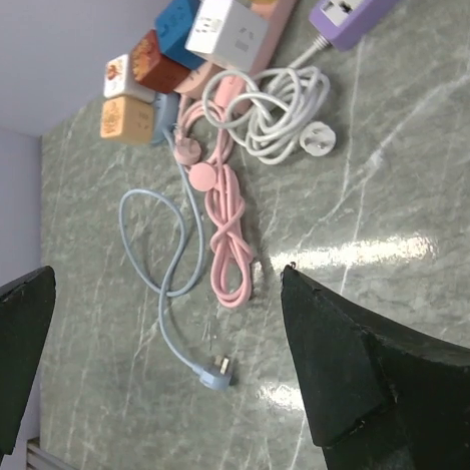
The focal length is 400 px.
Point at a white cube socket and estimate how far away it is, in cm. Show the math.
Position in the image: (226, 36)
Edges: (195, 19), (260, 46)
Size in the image = √((260 − 195)² + (46 − 19)²) = 70 px
Real size ≈ 8.1 cm
Depth = focal length × real size ÷ size in the image = 400 × 8.1 ÷ 70 = 46.3 cm
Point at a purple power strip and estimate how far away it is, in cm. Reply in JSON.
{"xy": [345, 14], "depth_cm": 38.6}
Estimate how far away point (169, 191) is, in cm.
59.7
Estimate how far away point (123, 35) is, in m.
0.614
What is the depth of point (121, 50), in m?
0.650
